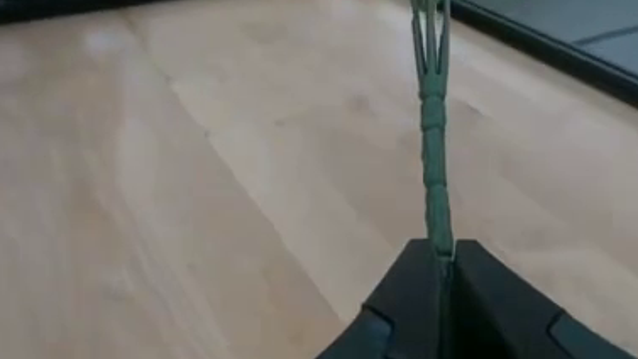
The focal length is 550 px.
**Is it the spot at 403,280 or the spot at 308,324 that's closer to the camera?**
The spot at 403,280.

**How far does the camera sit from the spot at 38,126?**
16.2 in.

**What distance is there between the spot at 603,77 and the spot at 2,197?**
17.0 in.

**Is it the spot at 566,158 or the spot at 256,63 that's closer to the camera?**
The spot at 566,158.

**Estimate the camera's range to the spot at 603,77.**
16.5 in.

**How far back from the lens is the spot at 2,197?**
13.6 in.

